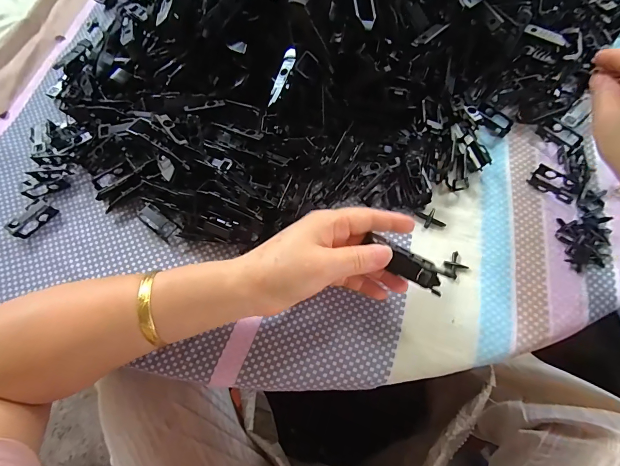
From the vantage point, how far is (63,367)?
214 millimetres

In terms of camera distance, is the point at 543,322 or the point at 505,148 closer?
the point at 543,322

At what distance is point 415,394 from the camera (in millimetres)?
617

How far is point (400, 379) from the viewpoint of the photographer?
0.858 ft

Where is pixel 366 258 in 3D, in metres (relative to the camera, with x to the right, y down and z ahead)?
(0.039, 0.017, 0.235)

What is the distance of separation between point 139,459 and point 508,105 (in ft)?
1.704

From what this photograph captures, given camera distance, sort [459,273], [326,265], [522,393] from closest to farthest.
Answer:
[326,265]
[459,273]
[522,393]

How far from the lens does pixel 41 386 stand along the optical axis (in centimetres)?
21.6

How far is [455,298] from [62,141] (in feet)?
1.271

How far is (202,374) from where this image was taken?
26.4cm

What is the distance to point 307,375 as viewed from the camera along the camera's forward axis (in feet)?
0.856

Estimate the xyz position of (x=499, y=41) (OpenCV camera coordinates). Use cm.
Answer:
(18.1, -18.2, 32.8)

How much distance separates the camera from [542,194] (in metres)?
0.313

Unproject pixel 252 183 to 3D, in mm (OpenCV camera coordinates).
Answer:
(-51, -43, 299)

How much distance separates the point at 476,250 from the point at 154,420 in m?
0.352

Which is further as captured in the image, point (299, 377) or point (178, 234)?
point (178, 234)

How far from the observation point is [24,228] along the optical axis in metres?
0.308

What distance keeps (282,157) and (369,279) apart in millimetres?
131

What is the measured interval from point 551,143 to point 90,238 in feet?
1.460

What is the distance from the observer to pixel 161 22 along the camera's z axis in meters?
0.313

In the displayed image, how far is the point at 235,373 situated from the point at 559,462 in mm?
307

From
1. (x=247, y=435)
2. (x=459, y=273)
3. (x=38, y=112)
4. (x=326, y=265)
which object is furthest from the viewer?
(x=247, y=435)

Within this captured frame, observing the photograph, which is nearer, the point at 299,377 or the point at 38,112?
the point at 299,377
